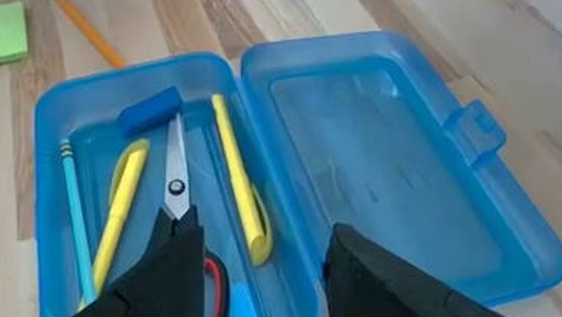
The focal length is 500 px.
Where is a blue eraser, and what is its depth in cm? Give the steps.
Position in the image: (149, 113)
Opposite edges: (120, 129), (180, 99)
Apparent span = sqrt((180 - 120)^2 + (129 - 99)^2) = 67 px
True span ≈ 5.0 cm
Distance = focal length * true span / apparent span = 500 * 5.0 / 67 = 37.3 cm
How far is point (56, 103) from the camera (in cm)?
35.2
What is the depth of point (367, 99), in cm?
37.9
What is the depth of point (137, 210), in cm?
33.3
